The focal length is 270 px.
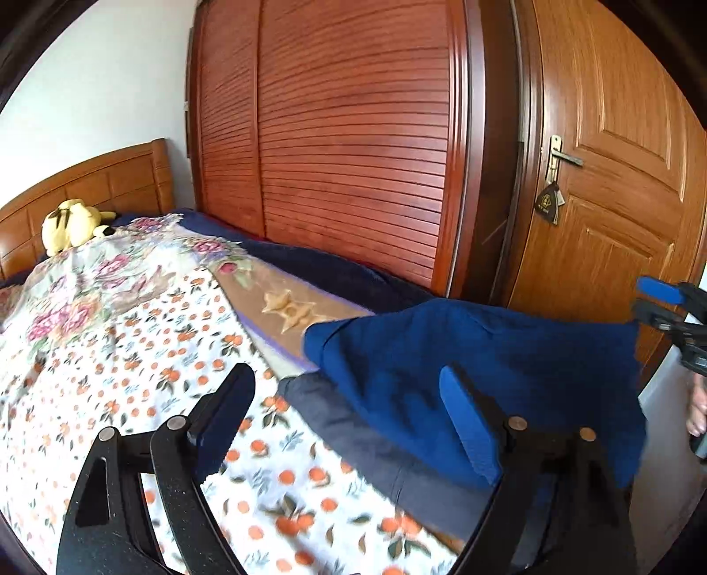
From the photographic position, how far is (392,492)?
8.91 inches

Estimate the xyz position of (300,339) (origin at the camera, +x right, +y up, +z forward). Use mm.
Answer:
(-81, -72, 472)

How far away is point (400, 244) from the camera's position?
24.00 inches

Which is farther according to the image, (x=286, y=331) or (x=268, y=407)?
(x=286, y=331)

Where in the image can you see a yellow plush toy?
(71, 225)

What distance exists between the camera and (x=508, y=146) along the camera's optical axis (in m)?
0.55

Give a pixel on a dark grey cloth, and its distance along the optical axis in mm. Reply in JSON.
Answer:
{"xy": [353, 437], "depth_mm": 261}

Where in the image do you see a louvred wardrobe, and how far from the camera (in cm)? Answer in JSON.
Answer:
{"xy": [353, 155], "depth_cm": 57.9}

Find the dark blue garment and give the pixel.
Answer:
(486,354)

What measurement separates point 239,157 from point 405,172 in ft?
2.45

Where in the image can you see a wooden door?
(619, 199)

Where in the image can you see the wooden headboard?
(110,181)

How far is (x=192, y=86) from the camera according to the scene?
0.96 meters

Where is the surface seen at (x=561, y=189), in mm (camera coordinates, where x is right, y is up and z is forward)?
(740, 374, 661)

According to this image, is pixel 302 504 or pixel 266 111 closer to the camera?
pixel 302 504

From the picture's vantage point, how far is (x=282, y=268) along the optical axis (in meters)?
0.64

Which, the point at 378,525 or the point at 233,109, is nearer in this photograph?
the point at 378,525

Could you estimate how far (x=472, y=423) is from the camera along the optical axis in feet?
0.26

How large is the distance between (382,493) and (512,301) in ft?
3.38

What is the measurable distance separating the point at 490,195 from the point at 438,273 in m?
0.23

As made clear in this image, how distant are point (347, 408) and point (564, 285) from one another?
98.6 cm

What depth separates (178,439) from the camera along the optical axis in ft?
0.21

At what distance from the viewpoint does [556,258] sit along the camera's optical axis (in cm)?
78.3
